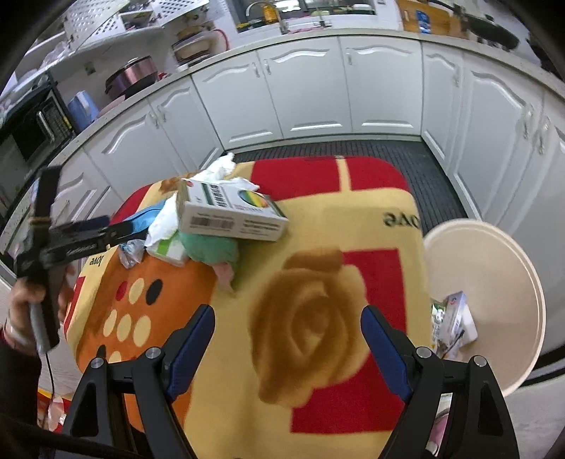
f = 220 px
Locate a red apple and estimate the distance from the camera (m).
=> Not visible.
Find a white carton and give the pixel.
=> [230, 212]
